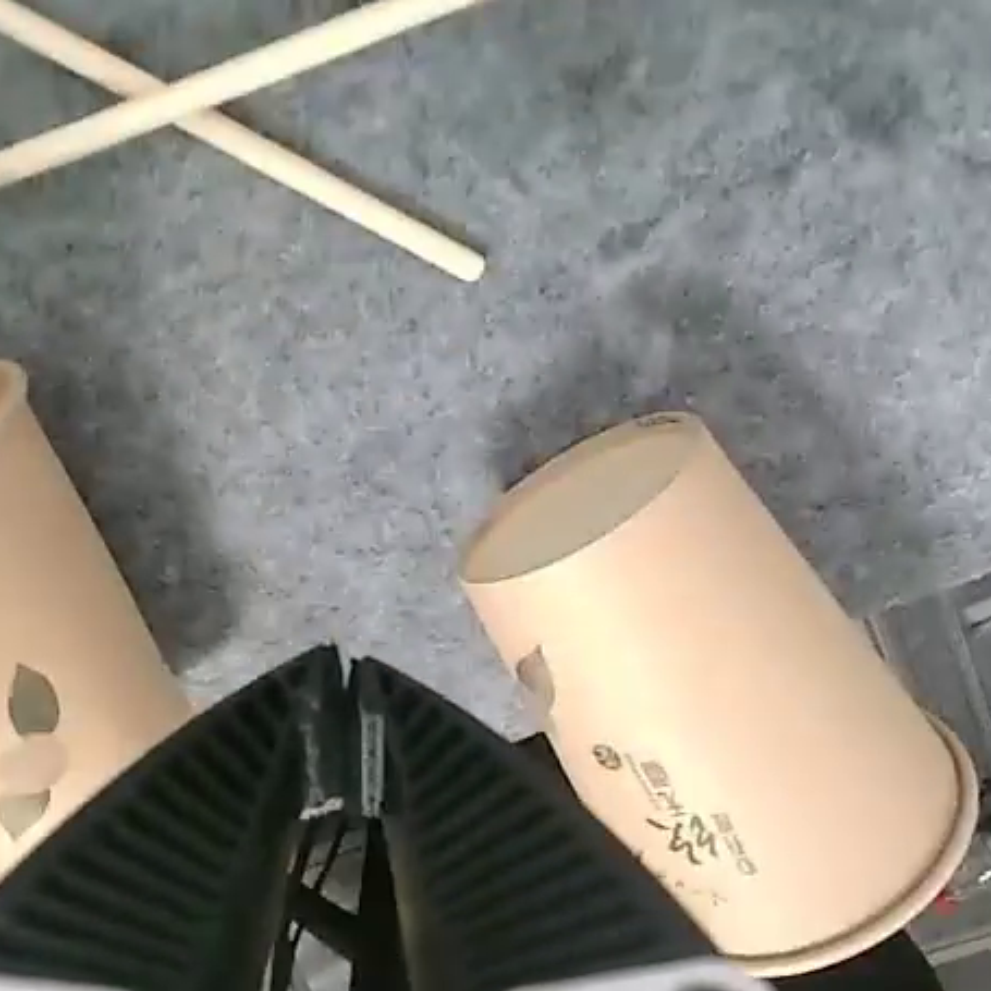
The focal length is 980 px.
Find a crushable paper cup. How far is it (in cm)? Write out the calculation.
Location: (732, 728)
Edges: (533, 474), (897, 928)
Apparent size = sqrt((897 - 533)**2 + (928 - 474)**2) = 582 px
Physical size ~ 10.3 cm
Depth = focal length * physical size / apparent size = 980 * 10.3 / 582 = 17.3 cm
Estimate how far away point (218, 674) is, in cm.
23.4
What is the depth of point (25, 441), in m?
0.177
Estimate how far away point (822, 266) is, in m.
0.190
